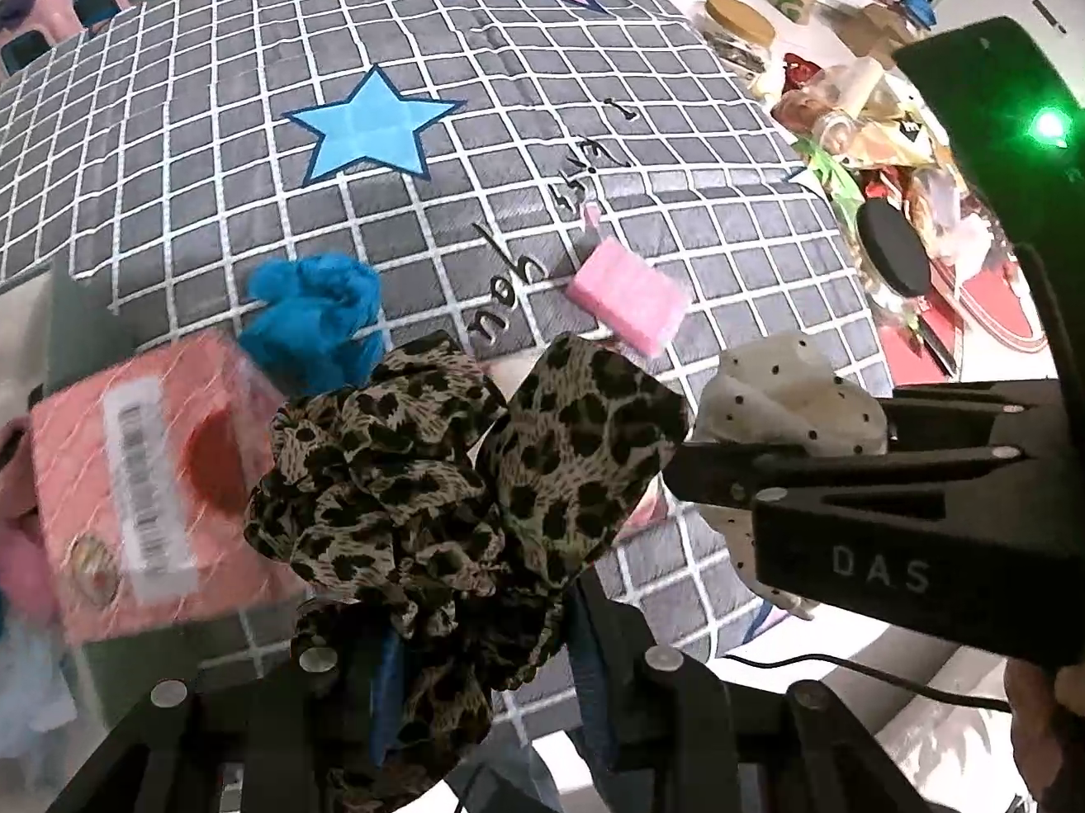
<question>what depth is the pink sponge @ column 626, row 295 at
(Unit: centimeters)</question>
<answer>The estimated depth of the pink sponge @ column 626, row 295 from the camera is 28.5 cm.</answer>
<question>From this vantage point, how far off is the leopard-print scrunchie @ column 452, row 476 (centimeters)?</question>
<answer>Measured from the camera, the leopard-print scrunchie @ column 452, row 476 is 9.2 cm away.</answer>
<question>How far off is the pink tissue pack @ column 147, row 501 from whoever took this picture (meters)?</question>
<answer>The pink tissue pack @ column 147, row 501 appears at a camera distance of 0.114 m.</answer>
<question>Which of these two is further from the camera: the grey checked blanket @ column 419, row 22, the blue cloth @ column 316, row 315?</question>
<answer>Of the grey checked blanket @ column 419, row 22 and the blue cloth @ column 316, row 315, the one sitting further away is the grey checked blanket.</answer>
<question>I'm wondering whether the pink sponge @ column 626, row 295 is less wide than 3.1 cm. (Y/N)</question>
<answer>N</answer>
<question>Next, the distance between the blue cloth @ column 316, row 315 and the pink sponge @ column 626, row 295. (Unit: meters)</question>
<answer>A straight line from the blue cloth @ column 316, row 315 to the pink sponge @ column 626, row 295 would be 0.176 m long.</answer>
